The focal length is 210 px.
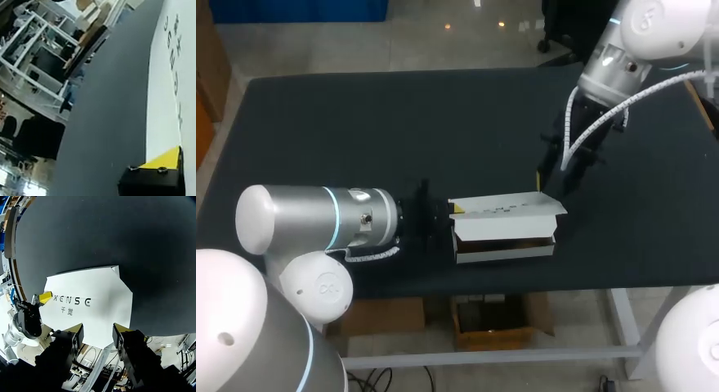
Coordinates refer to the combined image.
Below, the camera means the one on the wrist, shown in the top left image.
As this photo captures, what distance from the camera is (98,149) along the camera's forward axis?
0.37m

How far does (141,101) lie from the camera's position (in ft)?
1.01

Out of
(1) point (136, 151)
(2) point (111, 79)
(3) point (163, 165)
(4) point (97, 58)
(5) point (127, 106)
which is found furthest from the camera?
(4) point (97, 58)

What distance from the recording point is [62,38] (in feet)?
11.88

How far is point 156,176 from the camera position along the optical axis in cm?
7.8

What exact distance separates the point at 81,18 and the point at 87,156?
4.320 feet

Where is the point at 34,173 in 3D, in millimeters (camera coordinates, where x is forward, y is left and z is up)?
(4605, 1688, -1761)

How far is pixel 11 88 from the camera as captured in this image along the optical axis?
3287mm

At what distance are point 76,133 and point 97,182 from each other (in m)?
0.25

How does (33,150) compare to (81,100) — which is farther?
(33,150)

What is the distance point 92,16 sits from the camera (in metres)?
1.49

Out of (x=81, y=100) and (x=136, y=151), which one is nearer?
(x=136, y=151)

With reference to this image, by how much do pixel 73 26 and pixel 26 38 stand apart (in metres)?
0.97

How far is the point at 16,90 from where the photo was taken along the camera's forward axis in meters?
3.31

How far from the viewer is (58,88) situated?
3.15 m

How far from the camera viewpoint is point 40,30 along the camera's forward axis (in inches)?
130.80

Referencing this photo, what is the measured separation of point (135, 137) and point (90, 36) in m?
1.31

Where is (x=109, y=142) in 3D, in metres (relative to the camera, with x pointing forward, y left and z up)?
(0.342, -0.018, -0.074)

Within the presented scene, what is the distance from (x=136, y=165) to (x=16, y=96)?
11.061 feet

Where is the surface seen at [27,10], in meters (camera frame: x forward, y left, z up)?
(3.371, 1.419, 1.467)

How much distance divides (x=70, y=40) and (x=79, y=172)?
132.20 inches

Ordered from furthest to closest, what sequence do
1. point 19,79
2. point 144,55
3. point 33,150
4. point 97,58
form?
point 19,79 > point 33,150 > point 97,58 > point 144,55

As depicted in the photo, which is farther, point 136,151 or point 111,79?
point 111,79
